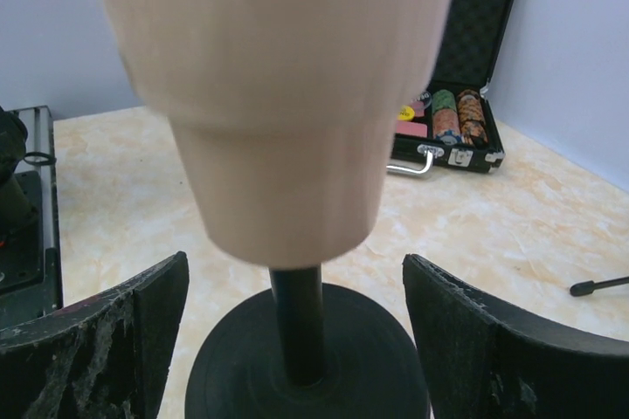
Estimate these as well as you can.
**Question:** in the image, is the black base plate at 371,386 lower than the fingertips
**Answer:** yes

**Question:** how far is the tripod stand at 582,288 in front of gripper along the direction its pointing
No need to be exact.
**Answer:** ~10 cm

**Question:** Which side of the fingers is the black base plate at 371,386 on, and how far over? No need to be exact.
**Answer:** right 3 cm

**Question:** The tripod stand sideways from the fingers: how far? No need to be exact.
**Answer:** right 28 cm

